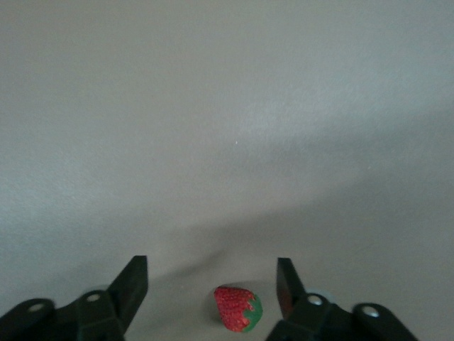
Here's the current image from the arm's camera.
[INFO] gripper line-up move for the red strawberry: 1.7 centimeters right, then 3.9 centimeters down
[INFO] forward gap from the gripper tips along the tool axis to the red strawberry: 3.6 centimeters
